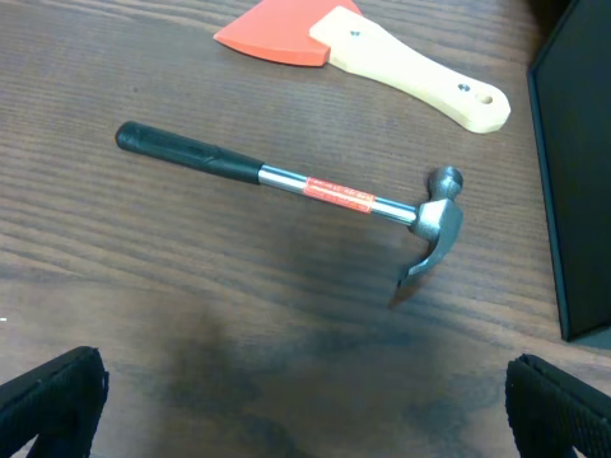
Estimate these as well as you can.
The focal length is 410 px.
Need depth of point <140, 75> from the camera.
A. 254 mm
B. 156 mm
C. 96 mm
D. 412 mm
A
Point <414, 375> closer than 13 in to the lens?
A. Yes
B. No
A
